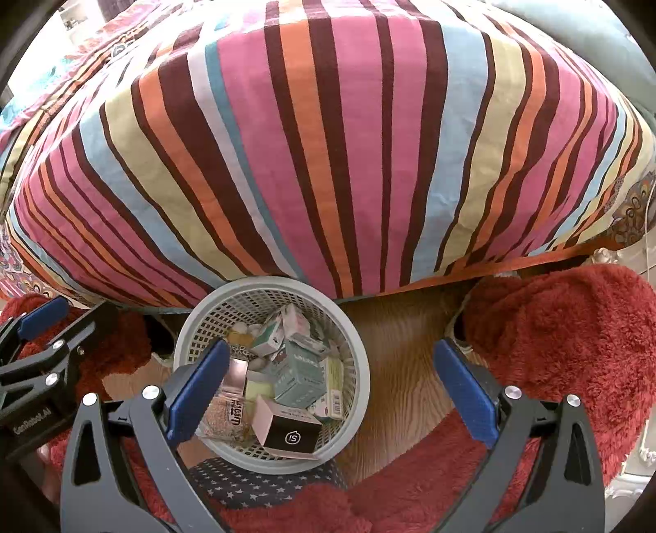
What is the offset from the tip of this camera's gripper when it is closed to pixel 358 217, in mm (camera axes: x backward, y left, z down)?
(-87, -22, -81)

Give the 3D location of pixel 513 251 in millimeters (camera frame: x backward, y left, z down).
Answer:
(-304, -269, -26)

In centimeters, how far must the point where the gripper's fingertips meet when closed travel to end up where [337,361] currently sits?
20.9

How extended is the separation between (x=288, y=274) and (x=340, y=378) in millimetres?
149

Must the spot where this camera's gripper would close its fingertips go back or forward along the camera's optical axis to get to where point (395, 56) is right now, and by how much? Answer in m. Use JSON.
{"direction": "back", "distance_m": 0.027}

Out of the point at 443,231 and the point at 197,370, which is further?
the point at 443,231

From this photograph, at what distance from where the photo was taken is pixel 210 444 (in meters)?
0.231

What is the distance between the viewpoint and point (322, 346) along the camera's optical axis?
32.5cm

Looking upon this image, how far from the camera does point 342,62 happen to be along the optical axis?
106 mm

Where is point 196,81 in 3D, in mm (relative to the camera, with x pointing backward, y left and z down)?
(-103, 81, -112)

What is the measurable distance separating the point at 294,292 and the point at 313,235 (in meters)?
0.097

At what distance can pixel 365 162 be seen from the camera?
0.168 metres

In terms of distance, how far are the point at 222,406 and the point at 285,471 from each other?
111 mm

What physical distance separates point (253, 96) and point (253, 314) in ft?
1.032

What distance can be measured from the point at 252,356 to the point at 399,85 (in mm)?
356

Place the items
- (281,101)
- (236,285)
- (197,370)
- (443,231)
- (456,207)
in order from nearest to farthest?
1. (197,370)
2. (281,101)
3. (456,207)
4. (443,231)
5. (236,285)

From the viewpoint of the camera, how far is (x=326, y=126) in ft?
0.464

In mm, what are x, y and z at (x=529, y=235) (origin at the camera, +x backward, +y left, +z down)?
(-264, -269, -46)

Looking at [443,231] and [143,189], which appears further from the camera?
[443,231]

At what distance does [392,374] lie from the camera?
0.454 metres

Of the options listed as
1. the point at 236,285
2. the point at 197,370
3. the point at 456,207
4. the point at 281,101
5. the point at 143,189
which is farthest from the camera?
the point at 236,285

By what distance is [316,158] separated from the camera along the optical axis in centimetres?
16.2

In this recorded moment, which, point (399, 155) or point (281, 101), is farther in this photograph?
point (399, 155)

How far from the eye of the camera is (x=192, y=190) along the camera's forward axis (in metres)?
0.168

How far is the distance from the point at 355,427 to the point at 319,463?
62 millimetres

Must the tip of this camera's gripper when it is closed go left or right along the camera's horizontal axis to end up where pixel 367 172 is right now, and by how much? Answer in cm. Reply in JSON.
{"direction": "right", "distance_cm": 2.5}

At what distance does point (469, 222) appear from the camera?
23.3 cm
